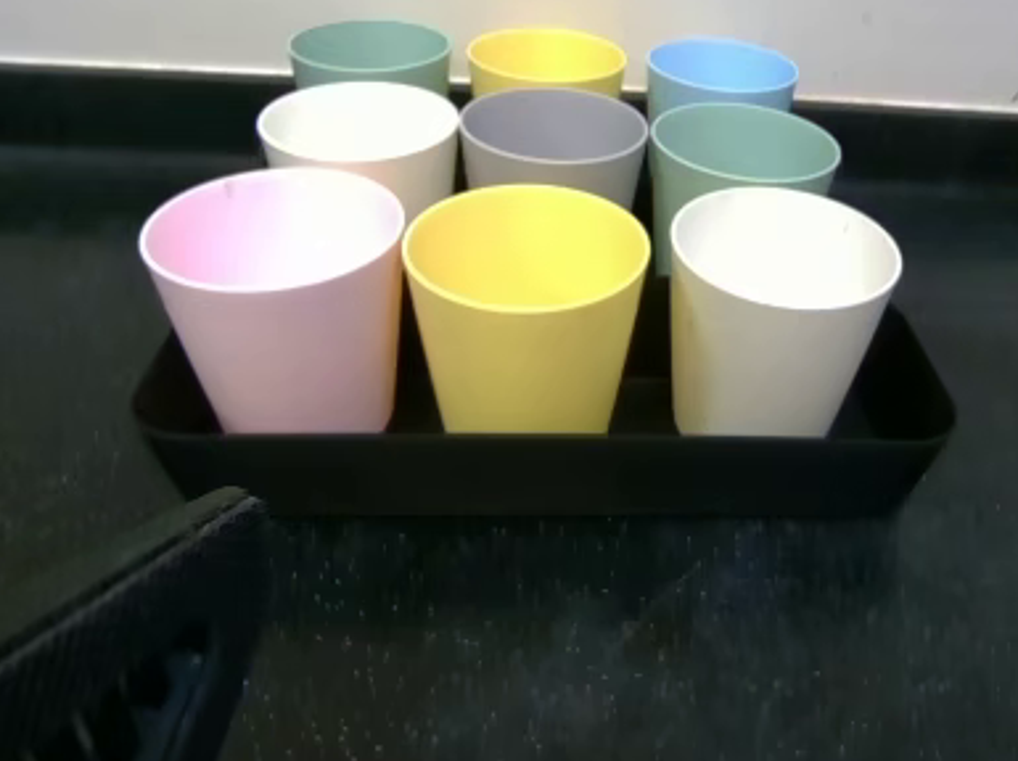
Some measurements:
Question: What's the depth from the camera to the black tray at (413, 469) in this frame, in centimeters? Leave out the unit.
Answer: 26.3

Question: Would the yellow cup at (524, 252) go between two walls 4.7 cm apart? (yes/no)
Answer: no

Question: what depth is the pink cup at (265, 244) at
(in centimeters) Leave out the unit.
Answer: 28.6

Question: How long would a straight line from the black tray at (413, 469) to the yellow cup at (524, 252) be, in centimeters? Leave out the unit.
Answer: 8.1

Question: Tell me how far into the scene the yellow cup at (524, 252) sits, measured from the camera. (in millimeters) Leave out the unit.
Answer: 296

